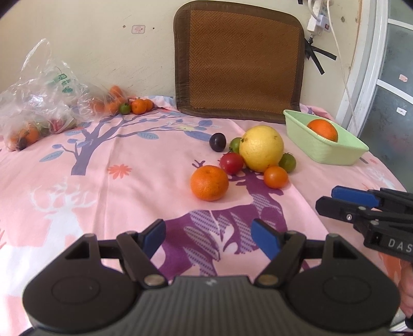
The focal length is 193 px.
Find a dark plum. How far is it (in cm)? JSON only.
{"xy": [217, 141], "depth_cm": 28.9}
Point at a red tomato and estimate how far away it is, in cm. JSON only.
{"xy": [231, 163], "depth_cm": 24.3}
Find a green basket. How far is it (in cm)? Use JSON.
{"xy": [333, 152], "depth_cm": 29.8}
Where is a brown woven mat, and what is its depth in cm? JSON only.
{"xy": [238, 62], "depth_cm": 45.1}
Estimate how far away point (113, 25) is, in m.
0.322
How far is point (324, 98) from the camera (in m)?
0.592
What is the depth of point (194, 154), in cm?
28.5
